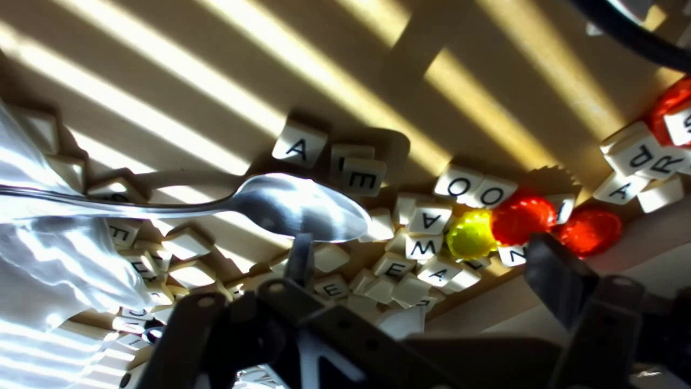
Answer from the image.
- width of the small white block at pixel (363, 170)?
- From the image, the width of the small white block at pixel (363, 170) is estimated at 18 mm.
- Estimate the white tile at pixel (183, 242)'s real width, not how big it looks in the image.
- The white tile at pixel (183, 242) measures 19 mm across.
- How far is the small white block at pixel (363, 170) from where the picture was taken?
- The small white block at pixel (363, 170) is at a depth of 172 mm.
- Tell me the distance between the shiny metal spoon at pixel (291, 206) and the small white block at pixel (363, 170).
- The actual distance between the shiny metal spoon at pixel (291, 206) and the small white block at pixel (363, 170) is close to 37 mm.
